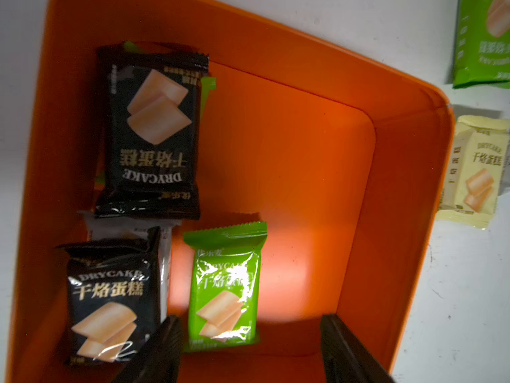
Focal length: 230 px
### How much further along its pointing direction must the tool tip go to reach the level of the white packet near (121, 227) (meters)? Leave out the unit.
0.044

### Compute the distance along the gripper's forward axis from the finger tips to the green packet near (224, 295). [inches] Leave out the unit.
1.5

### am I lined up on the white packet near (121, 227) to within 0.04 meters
Nope.

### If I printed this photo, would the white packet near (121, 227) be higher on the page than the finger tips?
Yep.

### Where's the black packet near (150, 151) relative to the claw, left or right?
left

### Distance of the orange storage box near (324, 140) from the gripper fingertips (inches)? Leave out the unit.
4.8

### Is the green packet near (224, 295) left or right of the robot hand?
left

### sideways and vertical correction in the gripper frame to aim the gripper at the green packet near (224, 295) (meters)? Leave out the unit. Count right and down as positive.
[-0.019, 0.030]

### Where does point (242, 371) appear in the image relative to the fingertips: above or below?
Below.

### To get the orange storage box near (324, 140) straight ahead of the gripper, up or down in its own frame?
up

